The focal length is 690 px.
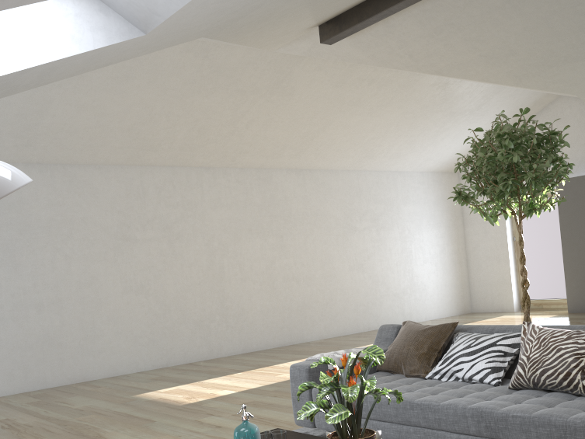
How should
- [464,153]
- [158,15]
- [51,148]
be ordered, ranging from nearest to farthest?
[158,15]
[51,148]
[464,153]

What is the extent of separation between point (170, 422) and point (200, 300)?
4.29 meters

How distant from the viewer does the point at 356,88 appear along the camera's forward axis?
9.47 meters

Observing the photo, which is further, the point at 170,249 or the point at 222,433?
the point at 170,249

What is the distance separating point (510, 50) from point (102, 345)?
19.8 ft

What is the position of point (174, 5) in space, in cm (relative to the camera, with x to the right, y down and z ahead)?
(-58, -106, 354)

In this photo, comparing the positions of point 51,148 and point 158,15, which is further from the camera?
point 51,148

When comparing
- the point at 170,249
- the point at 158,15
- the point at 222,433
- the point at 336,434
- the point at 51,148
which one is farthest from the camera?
the point at 170,249

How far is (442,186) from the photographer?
13.2 m

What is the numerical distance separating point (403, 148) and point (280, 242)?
9.03 ft

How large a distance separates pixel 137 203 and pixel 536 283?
7348 millimetres

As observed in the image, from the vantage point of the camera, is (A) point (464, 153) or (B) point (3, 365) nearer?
(B) point (3, 365)

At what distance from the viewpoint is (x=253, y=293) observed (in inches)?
408

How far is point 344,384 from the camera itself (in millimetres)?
2625

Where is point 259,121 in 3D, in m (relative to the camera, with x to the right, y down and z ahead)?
(-0.45, -1.31, 9.46)

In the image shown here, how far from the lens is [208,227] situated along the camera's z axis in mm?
10051

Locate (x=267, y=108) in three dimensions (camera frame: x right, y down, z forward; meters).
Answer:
(-0.32, -1.45, 9.22)

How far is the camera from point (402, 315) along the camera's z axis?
12.2 meters

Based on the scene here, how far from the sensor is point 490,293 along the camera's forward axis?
13.0 meters

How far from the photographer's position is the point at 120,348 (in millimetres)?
9031

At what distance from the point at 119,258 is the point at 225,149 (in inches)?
83.7

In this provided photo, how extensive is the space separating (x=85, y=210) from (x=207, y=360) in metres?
2.64

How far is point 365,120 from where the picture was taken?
34.1 ft
